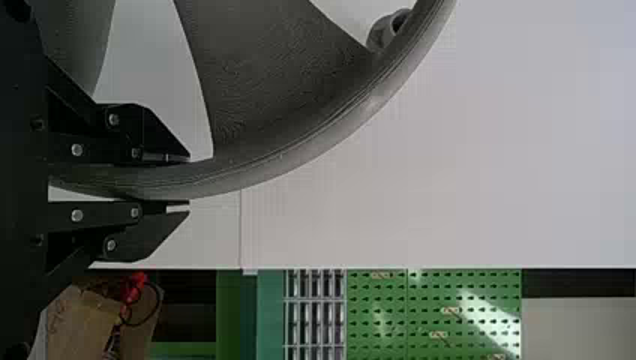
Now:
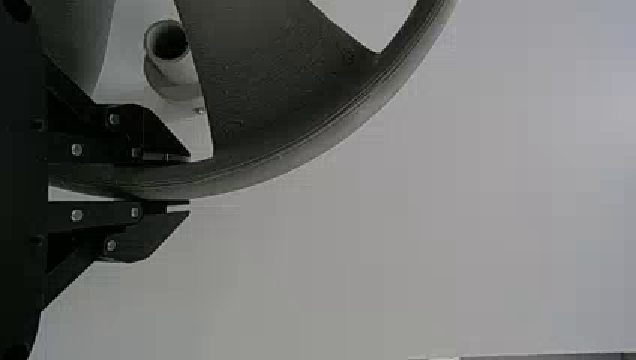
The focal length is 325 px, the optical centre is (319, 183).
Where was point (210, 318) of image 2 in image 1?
[398, 232]
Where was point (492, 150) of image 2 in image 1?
[617, 103]
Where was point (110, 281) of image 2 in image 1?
[327, 205]
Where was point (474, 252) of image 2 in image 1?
[598, 186]
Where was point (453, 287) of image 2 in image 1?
[580, 213]
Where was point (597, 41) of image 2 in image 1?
out of view
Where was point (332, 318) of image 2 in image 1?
[486, 234]
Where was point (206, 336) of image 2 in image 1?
[396, 245]
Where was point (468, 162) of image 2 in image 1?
[595, 113]
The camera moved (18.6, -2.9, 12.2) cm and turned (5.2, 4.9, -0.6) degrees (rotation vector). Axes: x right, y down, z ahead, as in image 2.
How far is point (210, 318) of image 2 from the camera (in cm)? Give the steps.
Same point in image 1: (398, 232)
Lens distortion: small
With the camera's turn undone = (398, 232) rotated by (-5.2, -4.9, 0.6) degrees = (370, 262)
Disparity in x = 370 − 210 = 160 px
Pixels from centre = 370 − 319 = 51 px
Depth = (focal length × move right − pixels from centre × move ahead) / disparity = (325 × 18.6 − 51 × 12.2) / 160 = (6045 − 622.2) / 160 = 5422.8 / 160 = 33.9 cm
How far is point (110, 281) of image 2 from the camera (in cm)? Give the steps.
Same point in image 1: (327, 205)
Lens distortion: small
With the camera's turn undone = (327, 205) rotated by (-5.2, -4.9, 0.6) degrees = (299, 235)
Disparity in x = 299 − 110 = 189 px
Pixels from centre = 299 − 319 = -20 px
Depth = (focal length × move right − pixels from centre × move ahead) / disparity = (325 × 18.6 − (-20) × 12.2) / 189 = (6045 − (-244)) / 189 = 6289 / 189 = 33.3 cm
